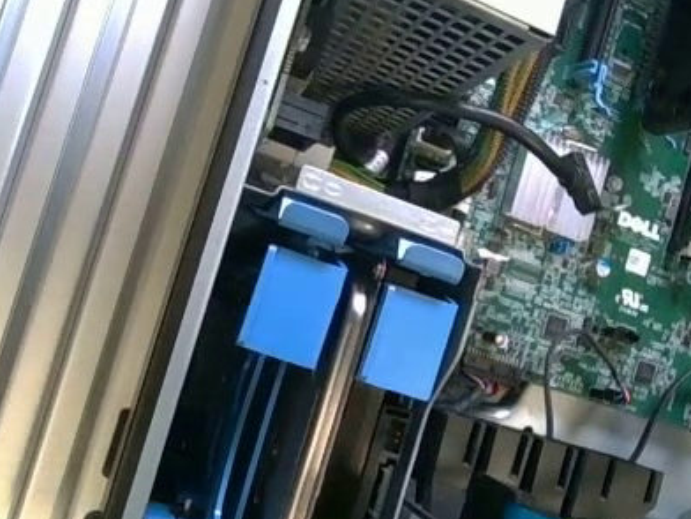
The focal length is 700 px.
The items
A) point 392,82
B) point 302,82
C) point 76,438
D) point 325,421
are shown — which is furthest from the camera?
point 76,438

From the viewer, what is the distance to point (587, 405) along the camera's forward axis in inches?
14.30

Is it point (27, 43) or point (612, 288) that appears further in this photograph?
point (612, 288)

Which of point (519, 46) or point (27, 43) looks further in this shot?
point (27, 43)

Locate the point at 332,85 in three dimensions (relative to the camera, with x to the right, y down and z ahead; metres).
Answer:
(-0.005, -0.064, 0.262)

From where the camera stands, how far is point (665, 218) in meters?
0.360

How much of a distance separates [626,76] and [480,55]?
0.625 feet

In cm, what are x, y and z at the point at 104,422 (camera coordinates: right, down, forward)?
(-10.9, 7.4, 31.2)

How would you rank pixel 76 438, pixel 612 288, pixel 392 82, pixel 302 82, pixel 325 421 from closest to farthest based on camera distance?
pixel 325 421
pixel 302 82
pixel 392 82
pixel 76 438
pixel 612 288

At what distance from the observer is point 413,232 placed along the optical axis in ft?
0.589

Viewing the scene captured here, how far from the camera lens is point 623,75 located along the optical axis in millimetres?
356

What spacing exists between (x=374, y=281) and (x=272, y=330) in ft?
0.104

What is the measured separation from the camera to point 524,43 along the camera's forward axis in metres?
0.188

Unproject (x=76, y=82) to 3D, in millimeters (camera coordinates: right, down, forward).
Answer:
(-118, -78, 314)

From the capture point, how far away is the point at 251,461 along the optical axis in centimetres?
19.4

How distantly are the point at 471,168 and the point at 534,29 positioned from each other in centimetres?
7.8

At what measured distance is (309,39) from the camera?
7.70 inches

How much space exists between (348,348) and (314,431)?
0.077 feet

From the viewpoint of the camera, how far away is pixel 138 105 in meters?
0.321

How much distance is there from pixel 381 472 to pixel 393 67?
127mm

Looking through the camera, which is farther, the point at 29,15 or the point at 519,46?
the point at 29,15

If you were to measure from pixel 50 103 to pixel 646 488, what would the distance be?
29.9 centimetres

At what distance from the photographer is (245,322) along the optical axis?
0.167m
